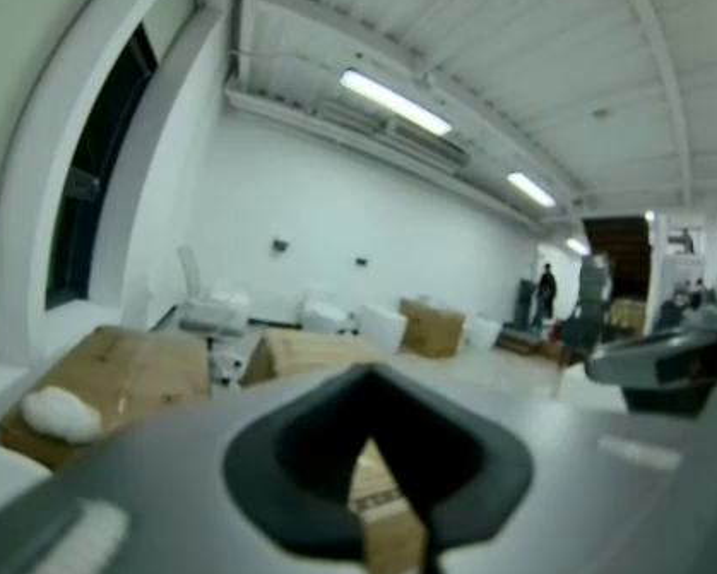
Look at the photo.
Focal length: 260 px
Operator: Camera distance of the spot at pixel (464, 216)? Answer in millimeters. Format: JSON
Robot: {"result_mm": 4040}
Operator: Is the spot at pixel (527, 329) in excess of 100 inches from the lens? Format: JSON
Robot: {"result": true}
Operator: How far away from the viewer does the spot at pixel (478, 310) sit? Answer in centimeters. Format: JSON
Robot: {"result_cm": 453.4}
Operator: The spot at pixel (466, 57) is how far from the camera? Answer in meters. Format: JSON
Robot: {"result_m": 1.462}
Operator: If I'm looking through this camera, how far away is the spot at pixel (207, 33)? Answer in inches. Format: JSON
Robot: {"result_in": 42.2}
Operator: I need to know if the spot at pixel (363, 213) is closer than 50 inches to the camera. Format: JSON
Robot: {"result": false}
